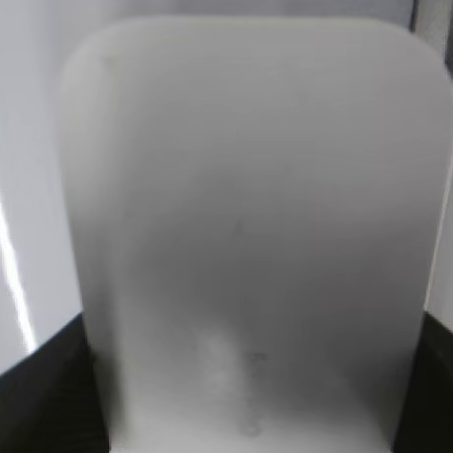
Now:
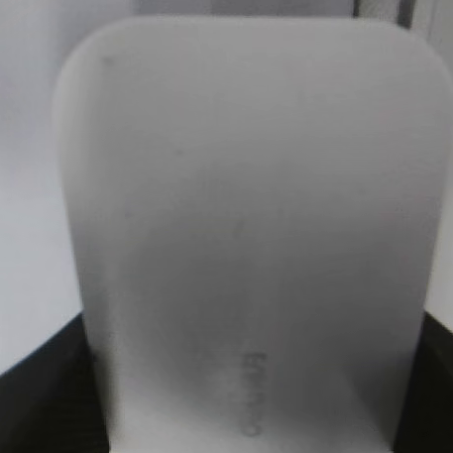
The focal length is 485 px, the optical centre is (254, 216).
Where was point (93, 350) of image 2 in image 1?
on the gripper
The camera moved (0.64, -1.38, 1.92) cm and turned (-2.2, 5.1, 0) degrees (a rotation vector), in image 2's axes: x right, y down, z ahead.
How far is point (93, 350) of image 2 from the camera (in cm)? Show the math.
In image 1: it moves with the camera, so can't triangulate
Depth by eye ~ 9.2 cm
